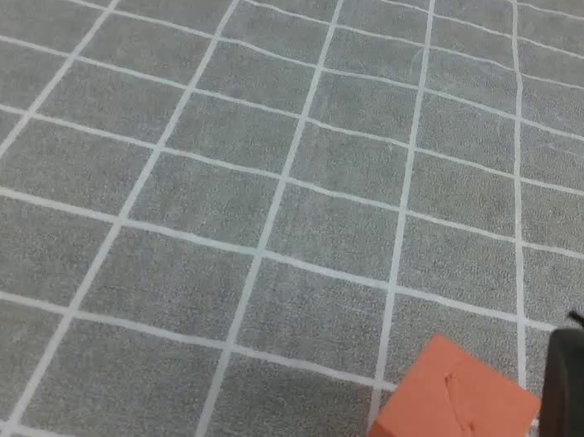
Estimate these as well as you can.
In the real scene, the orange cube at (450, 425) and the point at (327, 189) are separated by 0.121 m, point to point.
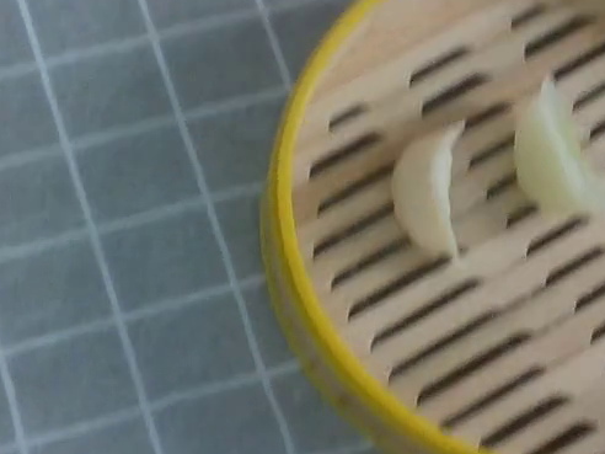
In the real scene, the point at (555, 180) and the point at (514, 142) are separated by 0.021 m, point to point.
